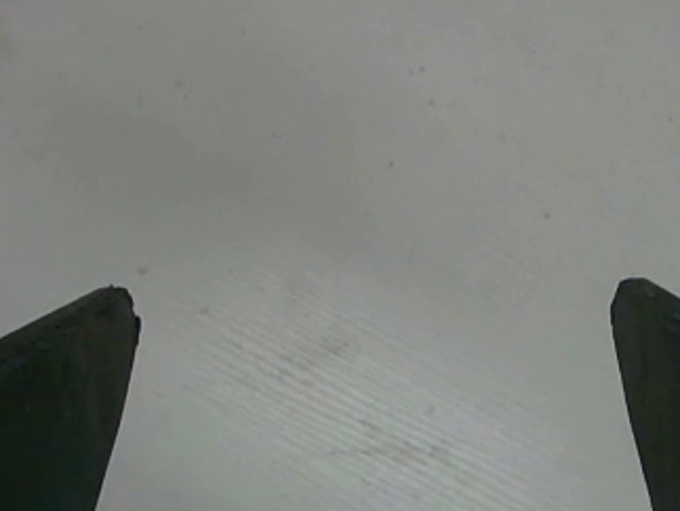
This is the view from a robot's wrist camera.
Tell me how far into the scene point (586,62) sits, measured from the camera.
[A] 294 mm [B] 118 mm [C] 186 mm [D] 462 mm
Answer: [D]
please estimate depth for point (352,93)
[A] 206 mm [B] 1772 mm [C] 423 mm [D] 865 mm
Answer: [C]
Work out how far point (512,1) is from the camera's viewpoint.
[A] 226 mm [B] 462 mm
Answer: [B]
